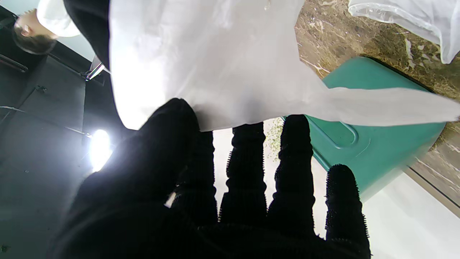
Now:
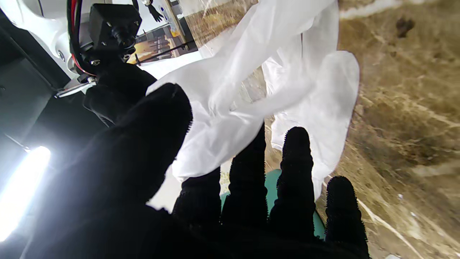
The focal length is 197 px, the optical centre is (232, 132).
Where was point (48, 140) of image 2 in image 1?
[101, 123]
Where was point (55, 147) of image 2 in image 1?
[109, 128]
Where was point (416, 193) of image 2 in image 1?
out of view
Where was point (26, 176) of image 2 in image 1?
[98, 157]
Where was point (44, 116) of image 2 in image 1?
[88, 103]
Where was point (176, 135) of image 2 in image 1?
on the gripper
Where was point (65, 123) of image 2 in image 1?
[107, 105]
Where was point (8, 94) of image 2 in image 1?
[52, 93]
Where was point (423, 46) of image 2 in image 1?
out of view
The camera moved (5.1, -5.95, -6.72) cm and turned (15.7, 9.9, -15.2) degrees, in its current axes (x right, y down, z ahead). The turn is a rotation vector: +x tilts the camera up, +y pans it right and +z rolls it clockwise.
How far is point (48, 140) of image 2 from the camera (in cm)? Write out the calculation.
Same point in image 1: (101, 123)
Lens distortion: small
Corrected for the turn = (101, 123) rotated by (-15.7, -9.9, 15.2) degrees = (46, 135)
Parallax in y = 135 - 140 = -5 px, too small to triangulate
Estimated depth ~ 239.3 cm
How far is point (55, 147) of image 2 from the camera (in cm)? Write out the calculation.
Same point in image 1: (109, 128)
Lens distortion: small
Corrected for the turn = (109, 128) rotated by (-15.7, -9.9, 15.2) degrees = (53, 143)
Parallax in y = 143 - 147 = -4 px, too small to triangulate
Estimated depth ~ 241.9 cm
